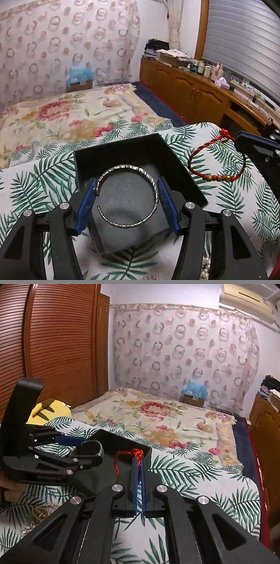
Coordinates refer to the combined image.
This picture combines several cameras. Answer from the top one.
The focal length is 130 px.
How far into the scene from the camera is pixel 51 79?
1.387 meters

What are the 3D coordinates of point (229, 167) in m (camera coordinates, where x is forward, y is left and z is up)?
(0.250, -0.207, -0.060)

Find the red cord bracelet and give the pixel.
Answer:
(216, 161)

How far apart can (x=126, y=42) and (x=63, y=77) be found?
1053 mm

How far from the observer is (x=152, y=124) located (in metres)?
0.818

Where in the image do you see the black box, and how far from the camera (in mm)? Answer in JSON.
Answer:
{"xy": [119, 151], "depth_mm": 187}

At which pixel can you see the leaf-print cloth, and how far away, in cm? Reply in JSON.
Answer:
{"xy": [20, 189], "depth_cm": 14.1}

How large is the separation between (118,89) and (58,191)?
1178 millimetres

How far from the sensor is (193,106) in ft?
4.489

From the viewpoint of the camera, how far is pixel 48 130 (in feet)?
2.161

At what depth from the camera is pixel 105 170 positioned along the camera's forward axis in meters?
0.194

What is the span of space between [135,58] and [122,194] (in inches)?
87.49

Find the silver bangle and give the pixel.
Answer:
(128, 197)

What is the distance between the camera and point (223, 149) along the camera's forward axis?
292 millimetres

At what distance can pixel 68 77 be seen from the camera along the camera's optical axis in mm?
1522

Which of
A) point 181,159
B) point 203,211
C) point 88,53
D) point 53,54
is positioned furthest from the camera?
point 88,53

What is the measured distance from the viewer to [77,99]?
98.4 centimetres

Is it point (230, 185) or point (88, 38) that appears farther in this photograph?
point (88, 38)

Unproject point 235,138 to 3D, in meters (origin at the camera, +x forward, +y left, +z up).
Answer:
(0.110, -0.098, 0.003)

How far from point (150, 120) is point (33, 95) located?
1.704 meters

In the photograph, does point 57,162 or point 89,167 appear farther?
point 57,162
